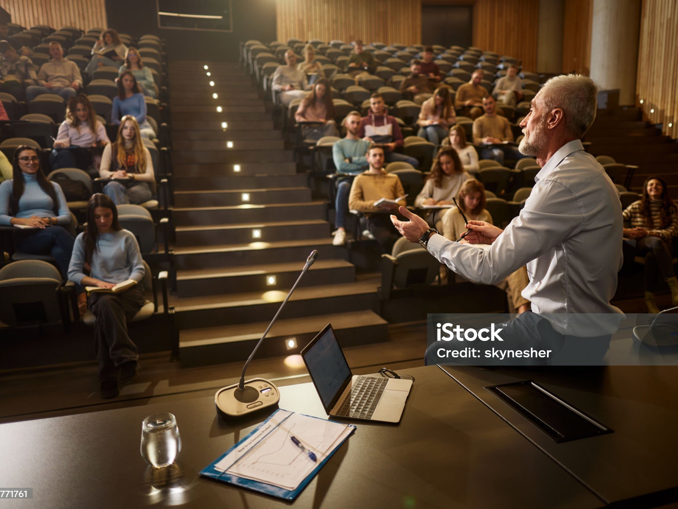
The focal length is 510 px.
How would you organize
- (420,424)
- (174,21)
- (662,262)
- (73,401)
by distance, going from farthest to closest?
(174,21), (662,262), (73,401), (420,424)

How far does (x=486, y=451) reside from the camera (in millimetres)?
980

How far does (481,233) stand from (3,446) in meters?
1.23

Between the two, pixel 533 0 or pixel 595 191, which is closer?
pixel 595 191

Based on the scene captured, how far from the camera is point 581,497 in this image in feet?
2.78

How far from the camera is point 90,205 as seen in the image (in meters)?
2.95

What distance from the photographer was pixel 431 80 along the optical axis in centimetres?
719

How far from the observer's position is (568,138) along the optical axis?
123 centimetres

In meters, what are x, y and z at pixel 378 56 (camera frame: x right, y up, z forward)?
(0.70, 3.50, 8.99)

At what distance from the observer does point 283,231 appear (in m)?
4.09

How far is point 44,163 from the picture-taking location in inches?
171

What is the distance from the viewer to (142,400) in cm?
253

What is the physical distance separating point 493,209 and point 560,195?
2835 millimetres

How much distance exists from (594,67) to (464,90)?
7.71ft

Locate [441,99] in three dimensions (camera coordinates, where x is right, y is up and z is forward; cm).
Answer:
(107, 162, 530)

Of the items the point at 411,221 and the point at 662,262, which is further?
the point at 662,262

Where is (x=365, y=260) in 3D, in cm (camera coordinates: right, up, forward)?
(21, -4, 393)

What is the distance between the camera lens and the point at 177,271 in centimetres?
361

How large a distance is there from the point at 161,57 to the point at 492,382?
824cm

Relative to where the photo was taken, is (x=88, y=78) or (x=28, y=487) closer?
(x=28, y=487)

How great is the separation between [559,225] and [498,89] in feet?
22.2

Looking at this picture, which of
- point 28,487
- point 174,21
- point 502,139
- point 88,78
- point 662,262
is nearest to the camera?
point 28,487

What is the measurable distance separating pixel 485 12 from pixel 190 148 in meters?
8.63
